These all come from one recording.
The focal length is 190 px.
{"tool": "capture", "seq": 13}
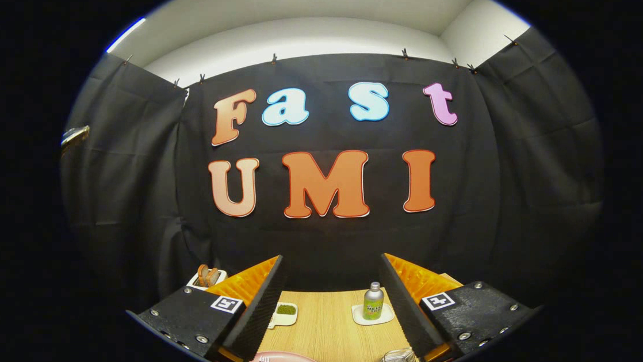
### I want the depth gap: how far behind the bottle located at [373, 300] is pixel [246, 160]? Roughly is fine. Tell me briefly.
402 mm more distance.

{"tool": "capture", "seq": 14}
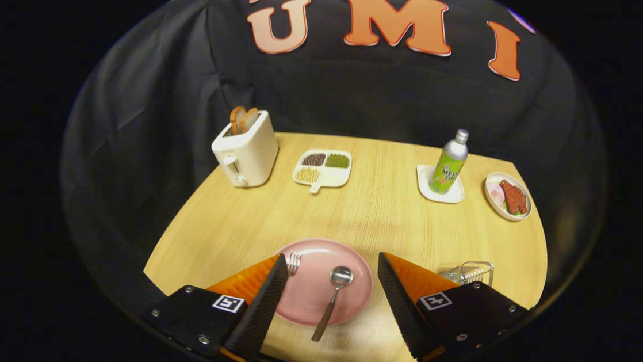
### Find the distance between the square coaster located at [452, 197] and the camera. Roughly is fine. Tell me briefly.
The depth is 419 mm.

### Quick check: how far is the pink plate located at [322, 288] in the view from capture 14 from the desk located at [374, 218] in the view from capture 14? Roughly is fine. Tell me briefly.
About 211 mm apart.

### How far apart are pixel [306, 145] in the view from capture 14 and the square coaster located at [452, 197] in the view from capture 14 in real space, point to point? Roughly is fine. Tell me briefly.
About 524 mm.

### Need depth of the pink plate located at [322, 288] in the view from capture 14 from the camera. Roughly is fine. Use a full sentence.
The pink plate located at [322, 288] in the view from capture 14 sits about 297 mm away.

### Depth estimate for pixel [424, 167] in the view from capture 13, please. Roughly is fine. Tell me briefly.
Around 740 mm.

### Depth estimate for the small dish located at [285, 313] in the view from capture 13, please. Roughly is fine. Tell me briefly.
Around 512 mm.

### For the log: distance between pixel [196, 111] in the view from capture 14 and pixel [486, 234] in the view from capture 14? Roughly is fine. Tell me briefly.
Around 1254 mm.

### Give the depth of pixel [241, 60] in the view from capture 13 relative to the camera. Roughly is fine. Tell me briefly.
Close to 892 mm.

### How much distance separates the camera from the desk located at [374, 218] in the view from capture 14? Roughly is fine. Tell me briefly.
414 mm from the camera.

